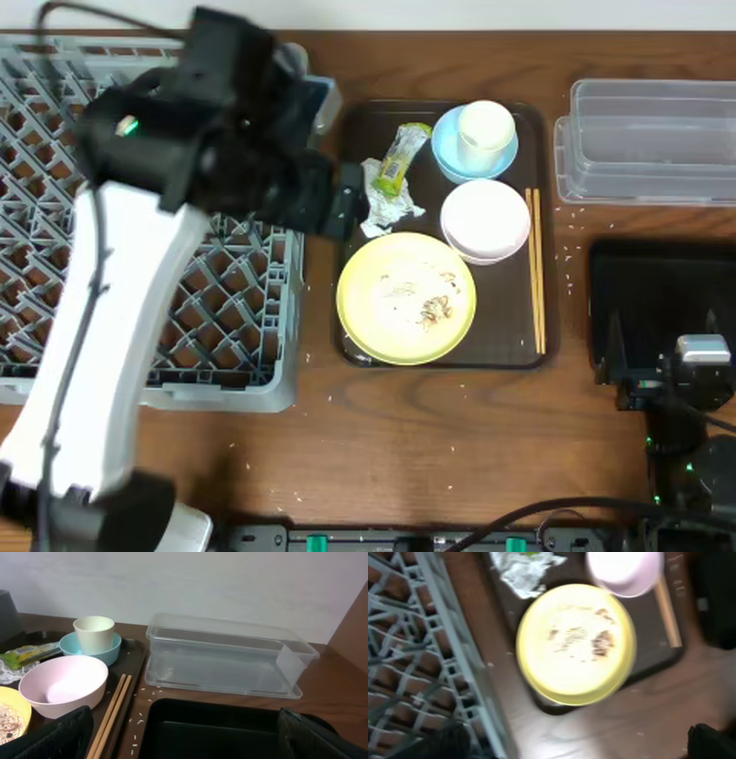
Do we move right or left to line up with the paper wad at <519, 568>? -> left
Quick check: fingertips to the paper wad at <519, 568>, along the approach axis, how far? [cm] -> 28
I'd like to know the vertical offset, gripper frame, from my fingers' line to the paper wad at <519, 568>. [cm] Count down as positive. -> -3
